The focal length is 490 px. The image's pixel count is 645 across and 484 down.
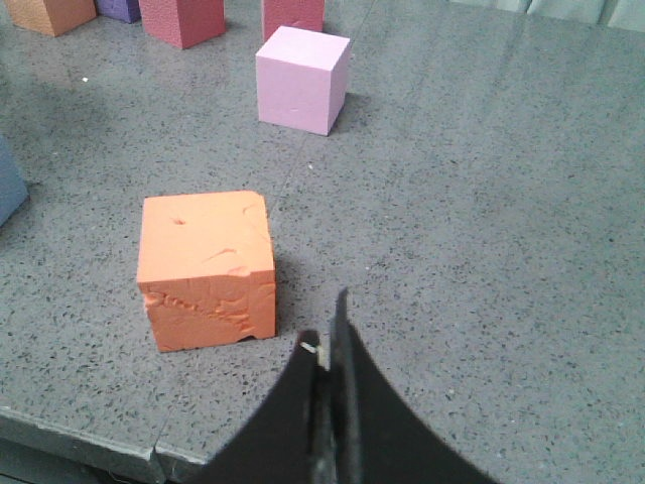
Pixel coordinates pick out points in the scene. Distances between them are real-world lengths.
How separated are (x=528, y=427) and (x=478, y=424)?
0.025 metres

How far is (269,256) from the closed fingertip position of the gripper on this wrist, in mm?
131

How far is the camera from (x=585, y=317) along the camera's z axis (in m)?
0.304

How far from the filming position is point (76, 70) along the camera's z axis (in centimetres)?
47.4

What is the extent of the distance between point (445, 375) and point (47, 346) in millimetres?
214

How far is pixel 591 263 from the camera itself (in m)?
0.336

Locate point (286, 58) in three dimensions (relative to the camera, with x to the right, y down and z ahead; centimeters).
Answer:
(-2.5, -13.4, 38.9)

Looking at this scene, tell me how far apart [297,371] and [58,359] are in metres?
0.219

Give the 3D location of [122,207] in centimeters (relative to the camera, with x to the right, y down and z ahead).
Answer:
(-13.7, -1.6, 34.6)

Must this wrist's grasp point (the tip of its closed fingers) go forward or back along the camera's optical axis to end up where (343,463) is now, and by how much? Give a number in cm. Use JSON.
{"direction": "back", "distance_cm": 2.8}

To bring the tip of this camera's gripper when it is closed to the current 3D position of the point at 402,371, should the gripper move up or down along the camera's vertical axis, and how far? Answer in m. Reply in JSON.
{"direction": "down", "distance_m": 0.044}

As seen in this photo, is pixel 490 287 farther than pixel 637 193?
No

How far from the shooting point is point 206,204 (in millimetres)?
266

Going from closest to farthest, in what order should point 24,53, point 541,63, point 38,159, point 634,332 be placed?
1. point 634,332
2. point 38,159
3. point 24,53
4. point 541,63

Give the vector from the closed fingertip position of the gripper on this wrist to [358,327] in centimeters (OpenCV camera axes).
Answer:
(2.0, 2.4, 17.1)

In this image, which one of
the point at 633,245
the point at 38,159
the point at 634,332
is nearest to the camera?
the point at 634,332

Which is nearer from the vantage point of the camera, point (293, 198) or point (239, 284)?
point (239, 284)

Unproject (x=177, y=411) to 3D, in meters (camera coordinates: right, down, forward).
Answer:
(-0.070, 0.089, 0.246)

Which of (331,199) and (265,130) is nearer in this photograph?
(331,199)

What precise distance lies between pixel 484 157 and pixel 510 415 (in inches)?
8.91

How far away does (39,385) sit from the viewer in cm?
25.1

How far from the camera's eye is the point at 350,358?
96 mm

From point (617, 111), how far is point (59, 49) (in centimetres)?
55.2

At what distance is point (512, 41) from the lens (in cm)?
58.7

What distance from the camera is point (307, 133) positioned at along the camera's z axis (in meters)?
0.424

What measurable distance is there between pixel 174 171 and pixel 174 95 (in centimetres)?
11.2

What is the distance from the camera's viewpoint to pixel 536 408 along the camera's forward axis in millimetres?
259
